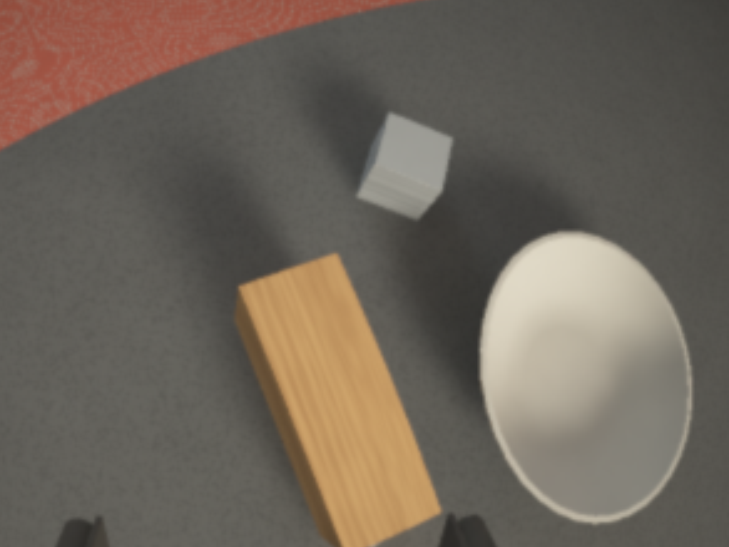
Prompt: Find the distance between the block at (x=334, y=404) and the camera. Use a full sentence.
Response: The distance from the camera to the block at (x=334, y=404) is 0.18 m.

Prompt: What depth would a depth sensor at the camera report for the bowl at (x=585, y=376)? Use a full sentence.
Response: Along the camera's viewing axis, the bowl at (x=585, y=376) is 0.27 m out.

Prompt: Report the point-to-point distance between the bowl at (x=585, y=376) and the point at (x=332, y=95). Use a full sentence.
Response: The actual distance between the bowl at (x=585, y=376) and the point at (x=332, y=95) is close to 0.21 m.

